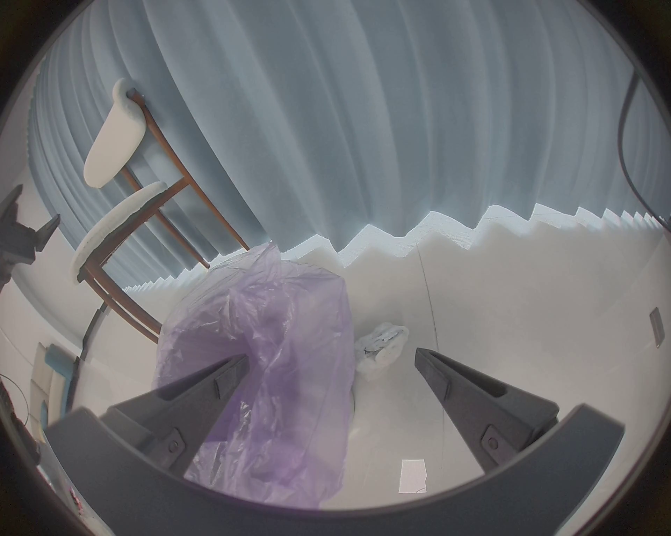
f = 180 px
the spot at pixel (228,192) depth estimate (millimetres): 497
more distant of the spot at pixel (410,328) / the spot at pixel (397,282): spot at pixel (397,282)
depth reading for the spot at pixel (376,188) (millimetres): 425
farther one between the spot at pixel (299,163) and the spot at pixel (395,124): spot at pixel (299,163)
